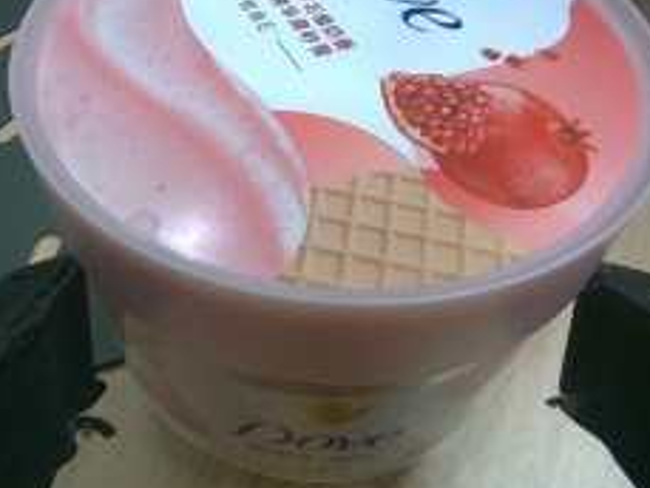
| estimated depth of the tub @ (339,188) (cm) | 7 |
| point (461,15) depth value (cm) | 9 |
| range to point (554,236) (cm) | 7 |
